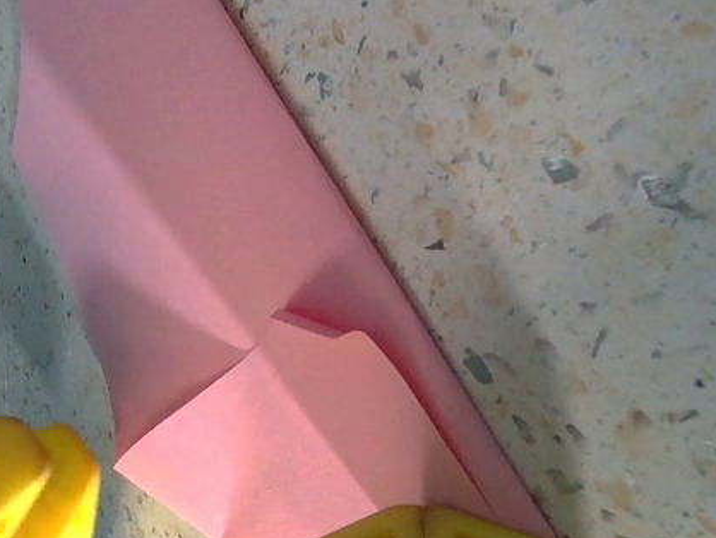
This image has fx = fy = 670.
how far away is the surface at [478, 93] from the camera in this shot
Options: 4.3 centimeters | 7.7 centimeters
7.7 centimeters

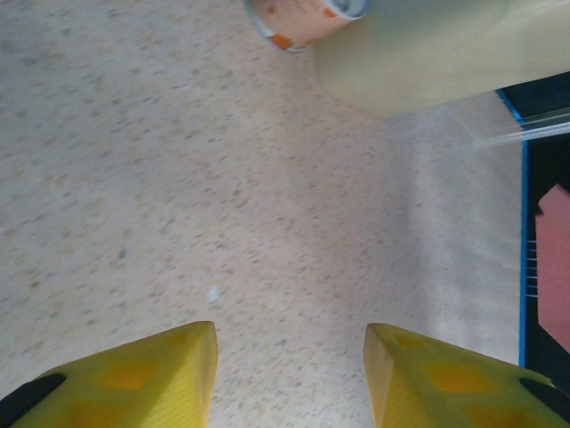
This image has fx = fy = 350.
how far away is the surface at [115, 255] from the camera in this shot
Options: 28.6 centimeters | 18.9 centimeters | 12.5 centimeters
18.9 centimeters

